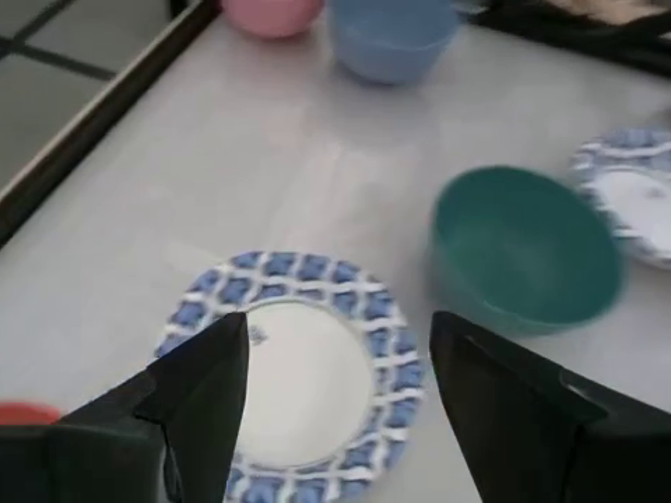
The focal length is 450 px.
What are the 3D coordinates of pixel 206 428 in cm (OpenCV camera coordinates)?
(-2.1, 2.9, 7.3)

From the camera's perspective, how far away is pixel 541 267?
0.425 meters

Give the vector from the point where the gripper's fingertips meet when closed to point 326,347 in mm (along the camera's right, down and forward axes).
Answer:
(-9, 58, 258)

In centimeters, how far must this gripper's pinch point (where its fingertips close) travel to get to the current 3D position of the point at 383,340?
24.9

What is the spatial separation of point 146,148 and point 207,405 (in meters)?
0.468

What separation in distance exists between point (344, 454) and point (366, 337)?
0.289 ft

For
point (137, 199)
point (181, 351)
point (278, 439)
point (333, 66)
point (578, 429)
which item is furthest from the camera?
point (333, 66)

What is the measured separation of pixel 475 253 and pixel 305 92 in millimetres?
294

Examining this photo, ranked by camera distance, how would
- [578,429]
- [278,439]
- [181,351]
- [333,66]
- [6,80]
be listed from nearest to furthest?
[578,429], [181,351], [278,439], [333,66], [6,80]

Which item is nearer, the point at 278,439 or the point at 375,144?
the point at 278,439

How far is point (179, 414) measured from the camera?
6.2cm

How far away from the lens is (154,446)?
0.054 meters

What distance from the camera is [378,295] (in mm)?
367

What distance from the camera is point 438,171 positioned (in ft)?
1.684

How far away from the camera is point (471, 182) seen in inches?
16.30

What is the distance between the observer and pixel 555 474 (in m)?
0.064

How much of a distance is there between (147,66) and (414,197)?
1.171 ft

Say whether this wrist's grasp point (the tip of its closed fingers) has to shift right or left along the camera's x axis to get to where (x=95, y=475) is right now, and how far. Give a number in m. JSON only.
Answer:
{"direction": "left", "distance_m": 0.024}

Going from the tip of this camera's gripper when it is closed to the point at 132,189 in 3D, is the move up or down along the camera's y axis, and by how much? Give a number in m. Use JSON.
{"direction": "up", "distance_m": 0.084}

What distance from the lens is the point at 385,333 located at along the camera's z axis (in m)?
0.352

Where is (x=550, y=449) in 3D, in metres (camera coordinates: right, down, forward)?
(0.030, 0.028, 0.065)

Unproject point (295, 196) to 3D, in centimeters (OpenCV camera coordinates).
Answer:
(-4.2, -5.7, 47.0)

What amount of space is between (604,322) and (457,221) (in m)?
0.160

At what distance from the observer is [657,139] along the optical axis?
0.542m

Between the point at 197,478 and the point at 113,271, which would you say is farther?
the point at 113,271

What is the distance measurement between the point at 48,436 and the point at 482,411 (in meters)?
0.071

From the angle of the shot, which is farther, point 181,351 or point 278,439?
point 278,439
